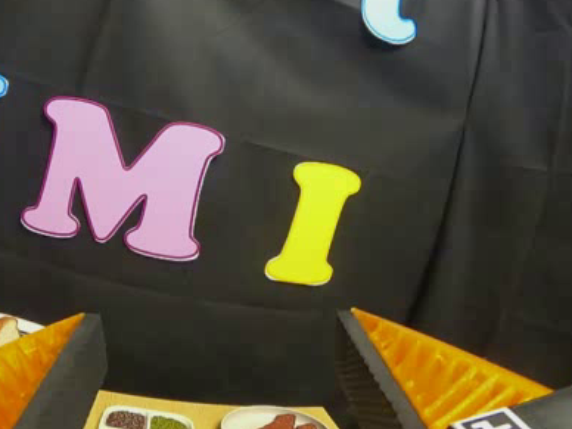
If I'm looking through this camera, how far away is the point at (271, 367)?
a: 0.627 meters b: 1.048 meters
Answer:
b: 1.048 meters
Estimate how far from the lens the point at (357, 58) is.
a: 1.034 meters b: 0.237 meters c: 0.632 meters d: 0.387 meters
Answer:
a: 1.034 meters
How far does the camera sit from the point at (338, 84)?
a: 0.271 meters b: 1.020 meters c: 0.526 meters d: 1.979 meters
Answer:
b: 1.020 meters
